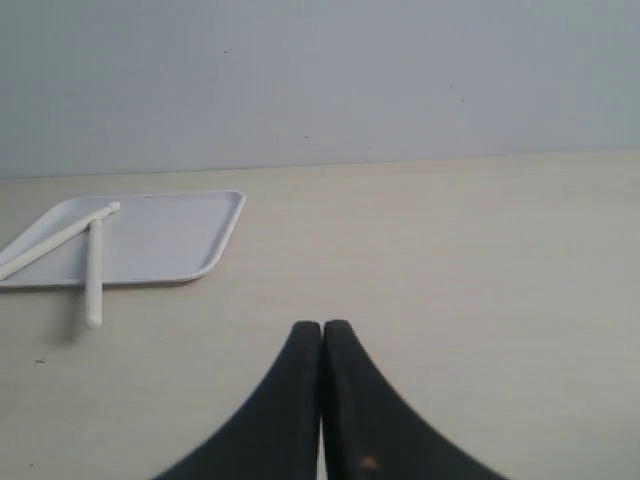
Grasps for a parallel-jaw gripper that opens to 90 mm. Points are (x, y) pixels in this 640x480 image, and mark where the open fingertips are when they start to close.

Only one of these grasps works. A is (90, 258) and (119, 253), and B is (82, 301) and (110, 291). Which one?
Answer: B

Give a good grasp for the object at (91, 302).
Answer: [[76, 295], [114, 283]]

